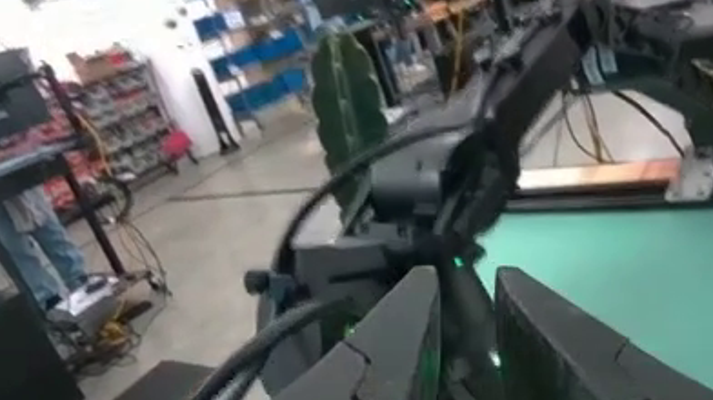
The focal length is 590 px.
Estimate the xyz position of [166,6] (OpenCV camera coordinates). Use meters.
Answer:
(-1.742, -1.796, 5.600)

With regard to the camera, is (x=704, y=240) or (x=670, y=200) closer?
(x=704, y=240)

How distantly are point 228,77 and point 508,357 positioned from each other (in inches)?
237.91

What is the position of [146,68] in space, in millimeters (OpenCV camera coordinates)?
(-1946, -1237, 5691)

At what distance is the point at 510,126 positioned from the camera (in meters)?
0.331

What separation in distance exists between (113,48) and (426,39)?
9.266 ft

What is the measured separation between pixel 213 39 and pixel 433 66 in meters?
2.196

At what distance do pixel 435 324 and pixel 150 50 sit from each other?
6.052 metres

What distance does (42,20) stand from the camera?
5148 mm

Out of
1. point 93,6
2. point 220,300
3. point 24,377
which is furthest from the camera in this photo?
point 93,6

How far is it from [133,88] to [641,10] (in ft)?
18.949

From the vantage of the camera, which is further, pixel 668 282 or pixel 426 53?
pixel 426 53

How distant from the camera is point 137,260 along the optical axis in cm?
389.7

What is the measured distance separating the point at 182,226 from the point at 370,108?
14.601 ft

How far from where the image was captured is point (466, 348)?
0.989 feet

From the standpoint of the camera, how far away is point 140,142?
18.762ft

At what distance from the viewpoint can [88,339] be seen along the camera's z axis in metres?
3.224

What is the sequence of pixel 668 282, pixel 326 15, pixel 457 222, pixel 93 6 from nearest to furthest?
1. pixel 457 222
2. pixel 668 282
3. pixel 326 15
4. pixel 93 6

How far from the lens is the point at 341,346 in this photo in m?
0.073

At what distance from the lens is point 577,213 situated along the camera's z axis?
2.695ft

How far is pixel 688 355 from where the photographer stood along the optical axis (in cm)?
50.1

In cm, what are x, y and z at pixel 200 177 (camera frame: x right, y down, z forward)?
(-147.7, -22.2, 584.1)

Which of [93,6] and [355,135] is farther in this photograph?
[93,6]
